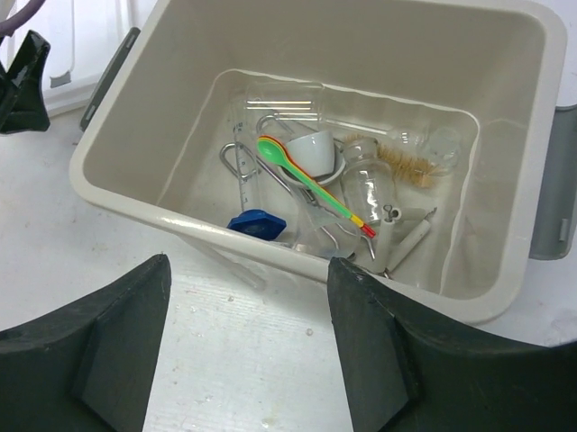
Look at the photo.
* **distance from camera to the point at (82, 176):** 26.3 cm
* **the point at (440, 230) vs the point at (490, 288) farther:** The point at (440, 230)
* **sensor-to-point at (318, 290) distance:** 35.9 cm
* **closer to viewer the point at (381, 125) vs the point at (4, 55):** The point at (381, 125)
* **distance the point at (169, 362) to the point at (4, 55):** 49.3 cm
